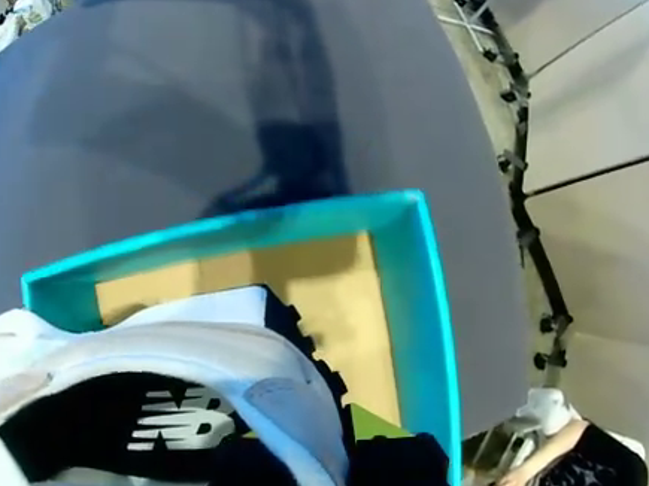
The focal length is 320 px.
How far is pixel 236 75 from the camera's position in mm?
390

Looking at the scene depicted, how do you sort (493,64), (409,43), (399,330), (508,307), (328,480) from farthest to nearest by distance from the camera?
1. (493,64)
2. (409,43)
3. (508,307)
4. (399,330)
5. (328,480)

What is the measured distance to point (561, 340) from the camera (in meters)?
1.241

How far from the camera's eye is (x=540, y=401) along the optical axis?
687mm

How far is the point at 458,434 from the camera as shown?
23.2cm

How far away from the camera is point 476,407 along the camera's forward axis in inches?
15.06

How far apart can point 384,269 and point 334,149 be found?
0.164m

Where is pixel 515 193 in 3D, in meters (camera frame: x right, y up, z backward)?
(0.920, 0.271, -1.325)

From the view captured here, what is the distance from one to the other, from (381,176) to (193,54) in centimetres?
33.7

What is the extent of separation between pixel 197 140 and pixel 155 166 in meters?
0.063

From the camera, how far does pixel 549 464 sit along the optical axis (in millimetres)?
630

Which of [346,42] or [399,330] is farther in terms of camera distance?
[346,42]

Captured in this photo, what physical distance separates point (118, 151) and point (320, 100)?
282 millimetres

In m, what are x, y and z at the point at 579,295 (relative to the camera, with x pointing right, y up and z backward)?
(1.157, -0.195, -1.073)

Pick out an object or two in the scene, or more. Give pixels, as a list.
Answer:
- shoe (126,427)

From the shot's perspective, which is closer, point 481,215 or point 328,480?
point 328,480

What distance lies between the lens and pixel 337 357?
1.173 feet

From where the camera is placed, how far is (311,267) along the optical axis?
1.208 ft
